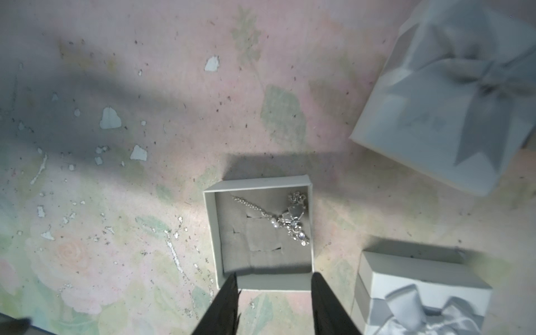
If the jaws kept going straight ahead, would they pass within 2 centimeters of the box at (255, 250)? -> Nope.
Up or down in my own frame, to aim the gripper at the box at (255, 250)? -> Down.
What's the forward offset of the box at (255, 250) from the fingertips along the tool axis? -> 5.2 centimeters.
